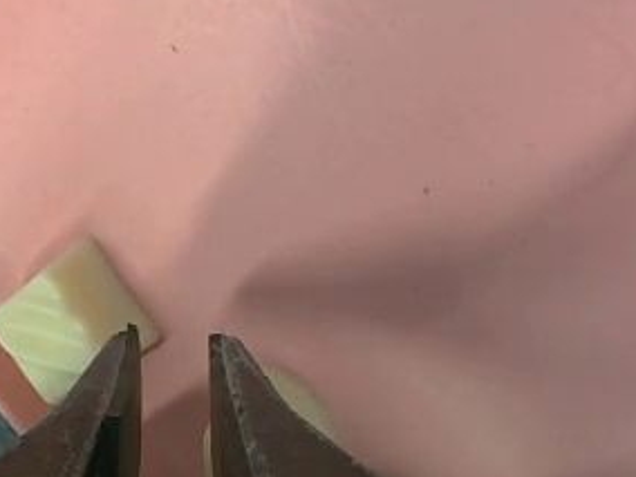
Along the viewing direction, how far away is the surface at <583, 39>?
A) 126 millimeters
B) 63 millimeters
A) 126 millimeters
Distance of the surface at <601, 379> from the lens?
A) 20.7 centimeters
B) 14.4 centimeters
B) 14.4 centimeters
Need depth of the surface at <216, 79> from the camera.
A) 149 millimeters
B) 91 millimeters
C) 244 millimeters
A) 149 millimeters
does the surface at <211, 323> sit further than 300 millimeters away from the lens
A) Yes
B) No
B) No
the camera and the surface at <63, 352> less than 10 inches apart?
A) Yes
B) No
A) Yes
